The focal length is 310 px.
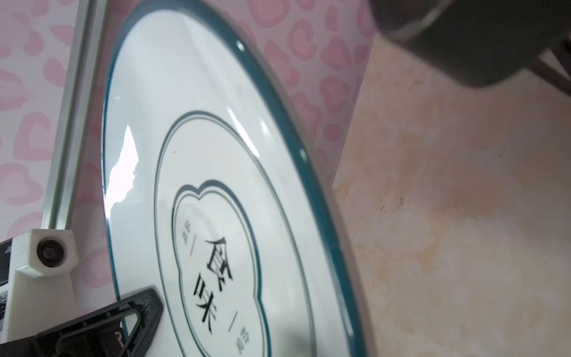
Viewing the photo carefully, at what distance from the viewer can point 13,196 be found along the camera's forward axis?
462 millimetres

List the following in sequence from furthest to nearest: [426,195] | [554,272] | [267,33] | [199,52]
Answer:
[267,33] → [426,195] → [554,272] → [199,52]

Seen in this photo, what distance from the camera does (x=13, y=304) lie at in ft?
0.658

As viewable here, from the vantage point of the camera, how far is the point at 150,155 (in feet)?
0.527

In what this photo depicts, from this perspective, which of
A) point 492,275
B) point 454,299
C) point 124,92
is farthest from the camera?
point 454,299

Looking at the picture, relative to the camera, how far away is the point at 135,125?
163mm

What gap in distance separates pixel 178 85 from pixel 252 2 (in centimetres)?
47.0

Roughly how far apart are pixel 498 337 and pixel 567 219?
10.2cm

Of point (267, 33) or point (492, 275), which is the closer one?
point (492, 275)

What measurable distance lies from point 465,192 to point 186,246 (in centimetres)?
27.0

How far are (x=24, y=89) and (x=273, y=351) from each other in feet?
1.705

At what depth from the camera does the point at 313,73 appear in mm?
580

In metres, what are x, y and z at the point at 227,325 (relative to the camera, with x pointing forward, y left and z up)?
(0.134, 0.025, -0.061)

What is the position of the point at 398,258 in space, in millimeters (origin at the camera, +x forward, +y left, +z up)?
(354, -132, -89)

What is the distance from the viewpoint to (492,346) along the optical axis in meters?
0.243

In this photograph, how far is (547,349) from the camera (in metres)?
0.210

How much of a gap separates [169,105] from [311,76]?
0.481 metres

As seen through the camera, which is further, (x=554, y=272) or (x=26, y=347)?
(x=554, y=272)

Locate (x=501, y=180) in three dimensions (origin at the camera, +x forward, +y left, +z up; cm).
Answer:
(27.3, -19.3, -0.3)

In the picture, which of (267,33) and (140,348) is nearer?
(140,348)

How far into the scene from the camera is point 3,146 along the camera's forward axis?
1.476 feet

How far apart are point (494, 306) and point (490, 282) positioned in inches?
0.72

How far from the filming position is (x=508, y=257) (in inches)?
9.86
